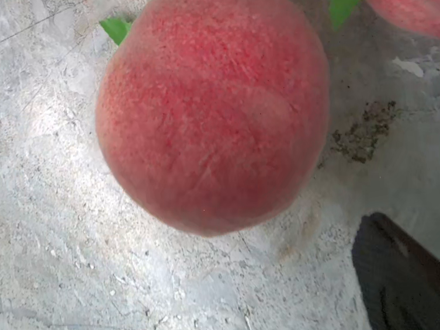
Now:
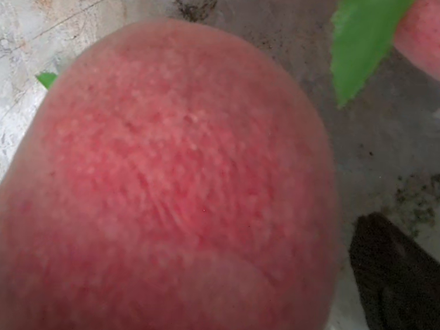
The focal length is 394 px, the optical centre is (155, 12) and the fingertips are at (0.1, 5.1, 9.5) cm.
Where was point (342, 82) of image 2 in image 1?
[335, 14]
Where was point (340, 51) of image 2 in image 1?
[334, 0]
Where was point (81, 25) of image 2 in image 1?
out of view
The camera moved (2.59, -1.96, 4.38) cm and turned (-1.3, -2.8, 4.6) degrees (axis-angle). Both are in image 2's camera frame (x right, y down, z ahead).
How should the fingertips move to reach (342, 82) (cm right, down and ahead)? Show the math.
In image 1: (335, 14)
Lens distortion: small
With the camera's turn undone = (335, 14) rotated by (1.3, 2.8, -4.6) degrees = (358, -11)
Disparity in y = -11 − 82 = -93 px
Pixels from centre = -11 − 12 = -23 px
Depth = (focal length × move down − pixels from centre × move ahead) ÷ disparity = (394 × (-1.96) − (-23) × 4.38) ÷ (-93) = (-772.24 − (-100.74)) ÷ (-93) = -671.5 ÷ (-93) = 7.2 cm
Right of the camera = (x − centre x) × depth ÷ focal length = (342 − 155) × 7.2 ÷ 394 = 3.4 cm
Down from the camera = (y − centre y) × depth ÷ focal length = (82 − 12) × 7.2 ÷ 394 = 1.3 cm
From the fingertips = (right, down, depth) − fingertips = (3.4, 1.3, 7.2) − (0.1, 5.1, 9.5) = (3.3, -3.8, -2.3) cm
If I closed now, would that point be between the fingertips? no
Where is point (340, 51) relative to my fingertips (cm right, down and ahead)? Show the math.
In image 1: (334, 0)
Lens distortion: small
With the camera's turn undone = (334, 0) rotated by (1.3, 2.8, -4.6) degrees = (356, -25)
Disparity in y = -25 − 51 = -76 px
Pixels from centre = -25 − 12 = -37 px
Depth = (focal length × move down − pixels from centre × move ahead) ÷ disparity = (394 × (-1.96) − (-37) × 4.38) ÷ (-76) = (-772.24 − (-162.06)) ÷ (-76) = -610.18 ÷ (-76) = 8.0 cm
Right of the camera = (x − centre x) × depth ÷ focal length = (340 − 155) × 8.0 ÷ 394 = 3.8 cm
Down from the camera = (y − centre y) × depth ÷ focal length = (51 − 12) × 8.0 ÷ 394 = 0.8 cm
From the fingertips = (right, down, depth) − fingertips = (3.8, 0.8, 8.0) − (0.1, 5.1, 9.5) = (3.7, -4.3, -1.5) cm
If I closed now, would that point be between the fingertips? no
